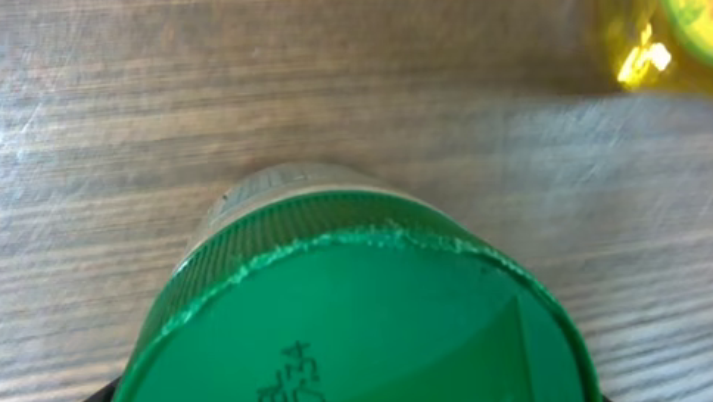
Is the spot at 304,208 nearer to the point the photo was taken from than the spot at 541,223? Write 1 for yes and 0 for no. 1
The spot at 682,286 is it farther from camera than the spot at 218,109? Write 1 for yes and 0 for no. 1
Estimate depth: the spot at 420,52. 138 mm
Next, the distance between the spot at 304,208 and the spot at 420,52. 84 mm
